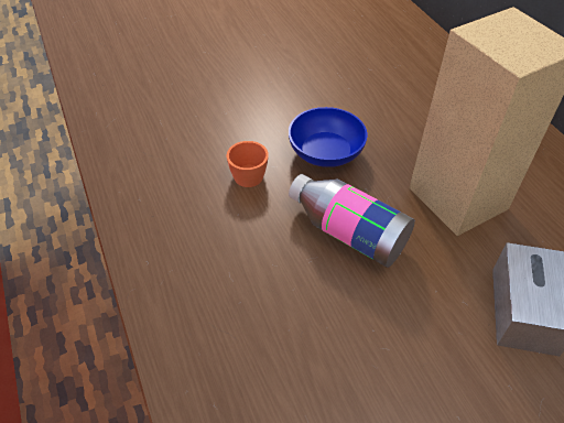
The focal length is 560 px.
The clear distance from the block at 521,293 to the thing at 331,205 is 90 millimetres.
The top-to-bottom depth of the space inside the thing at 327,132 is 26 millimetres.
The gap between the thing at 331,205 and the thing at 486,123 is 51 millimetres.
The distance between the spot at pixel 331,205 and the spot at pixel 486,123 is 170 millimetres.
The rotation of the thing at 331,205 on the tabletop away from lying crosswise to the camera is 37°.
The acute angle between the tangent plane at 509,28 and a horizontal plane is 0°.
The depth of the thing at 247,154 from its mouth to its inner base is 32 millimetres.
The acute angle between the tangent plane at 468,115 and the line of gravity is 0°.
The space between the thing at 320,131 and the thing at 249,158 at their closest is 33 millimetres.
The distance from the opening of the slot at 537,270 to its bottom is 22 millimetres.
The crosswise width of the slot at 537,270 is 11 millimetres.
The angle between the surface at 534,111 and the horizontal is 90°.
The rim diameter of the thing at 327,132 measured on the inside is 91 millimetres.
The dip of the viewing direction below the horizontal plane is 49°.
